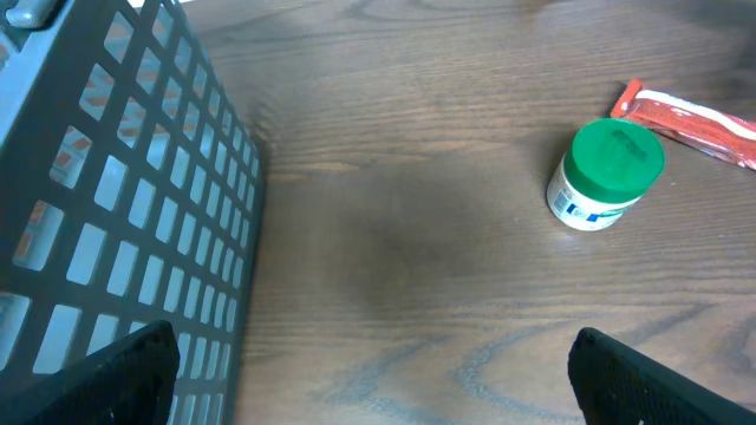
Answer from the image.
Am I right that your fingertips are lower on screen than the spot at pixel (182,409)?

no

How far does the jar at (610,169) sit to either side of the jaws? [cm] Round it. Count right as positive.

+17

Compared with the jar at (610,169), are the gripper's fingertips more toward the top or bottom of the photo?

bottom

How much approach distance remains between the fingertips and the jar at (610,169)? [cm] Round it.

20

